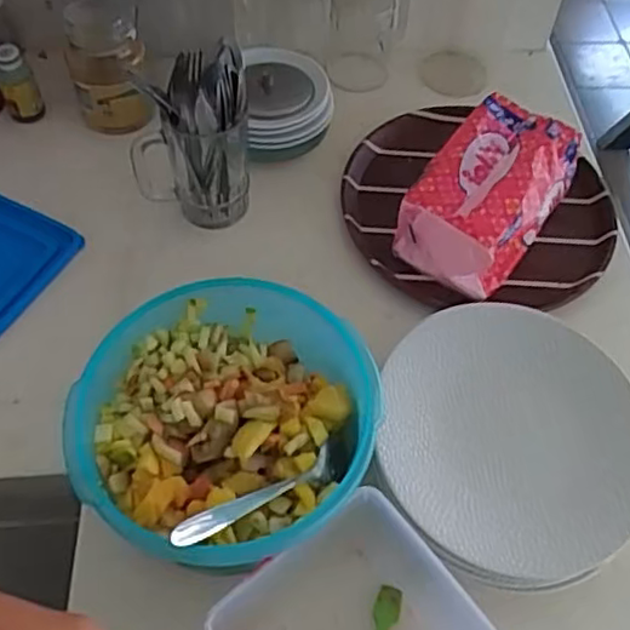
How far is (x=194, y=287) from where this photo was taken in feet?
1.82

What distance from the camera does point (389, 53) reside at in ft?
2.88

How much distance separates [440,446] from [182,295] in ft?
0.72

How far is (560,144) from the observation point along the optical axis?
2.286ft

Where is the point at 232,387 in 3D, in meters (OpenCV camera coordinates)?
(-0.060, 0.051, 0.554)

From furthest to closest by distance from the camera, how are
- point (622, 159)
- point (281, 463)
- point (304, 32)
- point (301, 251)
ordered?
point (622, 159)
point (304, 32)
point (301, 251)
point (281, 463)

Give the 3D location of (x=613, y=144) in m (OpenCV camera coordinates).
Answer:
(0.822, -0.467, 1.965)

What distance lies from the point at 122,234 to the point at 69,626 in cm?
41.6

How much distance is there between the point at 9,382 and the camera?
63.9 cm

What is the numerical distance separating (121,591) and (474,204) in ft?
1.36

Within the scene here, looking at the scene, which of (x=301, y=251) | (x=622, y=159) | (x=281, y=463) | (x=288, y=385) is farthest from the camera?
(x=622, y=159)

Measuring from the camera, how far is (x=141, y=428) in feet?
1.75

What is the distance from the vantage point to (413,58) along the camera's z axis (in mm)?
879

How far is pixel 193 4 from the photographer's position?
0.76 meters

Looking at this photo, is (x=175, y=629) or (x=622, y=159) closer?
(x=175, y=629)

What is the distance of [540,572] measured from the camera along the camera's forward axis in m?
0.50

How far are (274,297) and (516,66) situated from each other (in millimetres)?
552

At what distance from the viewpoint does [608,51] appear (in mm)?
2337

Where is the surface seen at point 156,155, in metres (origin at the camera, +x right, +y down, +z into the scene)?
(-0.142, -0.144, 0.662)

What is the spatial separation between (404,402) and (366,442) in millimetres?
67

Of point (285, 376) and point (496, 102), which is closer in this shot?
point (285, 376)

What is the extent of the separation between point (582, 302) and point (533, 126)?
18.1 centimetres
